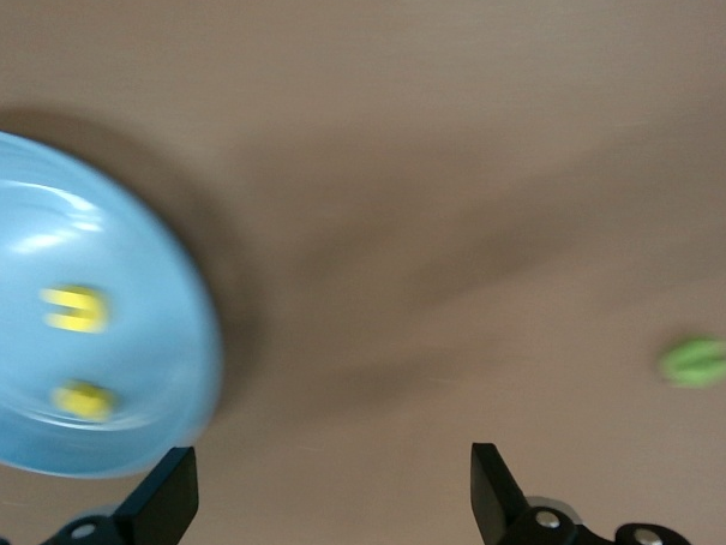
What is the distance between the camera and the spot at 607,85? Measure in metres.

0.192 metres

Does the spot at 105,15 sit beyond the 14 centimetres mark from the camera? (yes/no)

Yes

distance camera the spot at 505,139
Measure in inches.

8.0 inches

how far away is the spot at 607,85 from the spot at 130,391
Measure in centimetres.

28.9 centimetres

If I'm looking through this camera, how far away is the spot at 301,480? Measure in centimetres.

29.5 centimetres

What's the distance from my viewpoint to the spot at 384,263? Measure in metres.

0.231 metres

